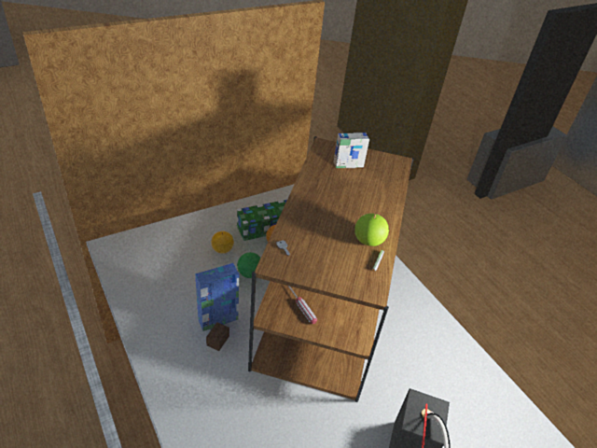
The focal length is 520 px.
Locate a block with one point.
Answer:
(217, 336)

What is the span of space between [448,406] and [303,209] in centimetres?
50.5

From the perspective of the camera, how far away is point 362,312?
116.0 centimetres

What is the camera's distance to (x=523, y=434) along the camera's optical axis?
45.90 inches

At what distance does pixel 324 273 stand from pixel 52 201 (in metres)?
2.045

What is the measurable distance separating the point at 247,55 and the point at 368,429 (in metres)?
1.069

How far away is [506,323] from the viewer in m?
2.264

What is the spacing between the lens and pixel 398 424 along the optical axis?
1.056m

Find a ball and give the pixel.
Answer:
[248,264]

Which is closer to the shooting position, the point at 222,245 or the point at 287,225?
the point at 287,225

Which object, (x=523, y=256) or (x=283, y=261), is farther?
(x=523, y=256)

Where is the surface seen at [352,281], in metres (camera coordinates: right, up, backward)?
(0.104, -0.111, -1.003)

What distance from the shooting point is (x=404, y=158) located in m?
1.338

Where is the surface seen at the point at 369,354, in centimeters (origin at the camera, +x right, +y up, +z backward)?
(14.7, -26.8, -106.4)

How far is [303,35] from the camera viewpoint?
5.176 ft

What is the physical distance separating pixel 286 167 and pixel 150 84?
2.035ft

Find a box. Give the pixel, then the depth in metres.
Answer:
(217, 296), 1.232 metres

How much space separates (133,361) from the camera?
3.987ft

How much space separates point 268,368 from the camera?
122.1 cm

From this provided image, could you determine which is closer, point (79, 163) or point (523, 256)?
point (79, 163)
